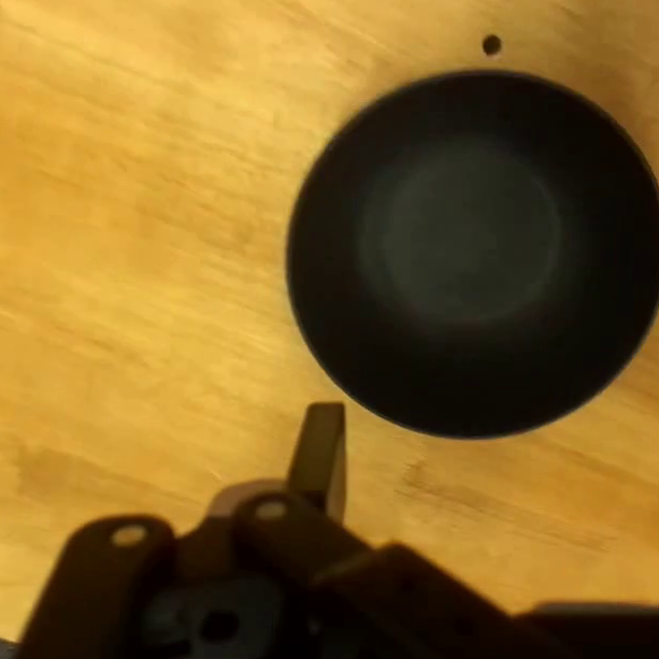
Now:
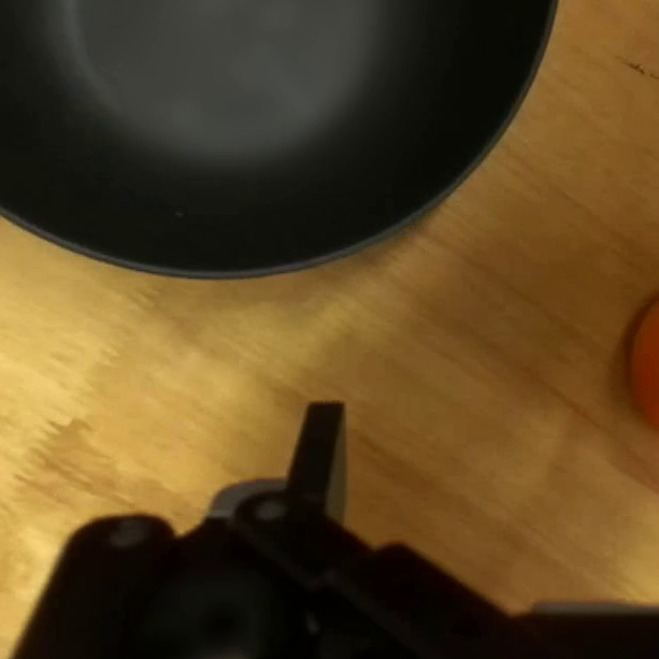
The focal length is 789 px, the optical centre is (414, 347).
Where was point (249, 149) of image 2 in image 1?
[493, 316]
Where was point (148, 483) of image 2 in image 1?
[463, 488]
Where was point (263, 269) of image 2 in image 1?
[524, 431]
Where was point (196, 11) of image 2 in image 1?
[453, 246]
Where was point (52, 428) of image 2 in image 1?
[408, 467]
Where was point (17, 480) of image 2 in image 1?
[396, 492]
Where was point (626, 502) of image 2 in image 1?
out of view
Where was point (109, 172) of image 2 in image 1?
[423, 350]
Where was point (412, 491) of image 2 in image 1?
[606, 476]
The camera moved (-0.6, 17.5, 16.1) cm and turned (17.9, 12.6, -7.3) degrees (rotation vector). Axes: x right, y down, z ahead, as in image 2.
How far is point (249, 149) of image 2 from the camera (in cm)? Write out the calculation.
Match in image 1: (493, 316)
Lens distortion: small
With the camera's turn undone = (493, 316) rotated by (-17.9, -12.6, 7.3) degrees = (305, 568)
Shift in y = 568 - 149 = 419 px
Pixels from centre = 568 - 347 = 221 px
Depth = (focal length * move down - pixels from centre * move ahead) / shift = (789 * 17.5 - 221 * 16.1) / 419 = (13807.5 - 3558.1) / 419 = 10249.4 / 419 = 24.5 cm
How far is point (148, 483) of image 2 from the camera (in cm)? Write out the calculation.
Match in image 1: (463, 488)
Lens distortion: small
With the camera's turn undone = (463, 488) rotated by (-17.9, -12.6, 7.3) degrees = (245, 766)
Shift in y = 766 - 483 = 283 px
Pixels from centre = 766 - 347 = 419 px
Depth = (focal length * move down - pixels from centre * move ahead) / shift = (789 * 17.5 - 419 * 16.1) / 283 = (13807.5 - 6745.9) / 283 = 7061.6 / 283 = 25.0 cm
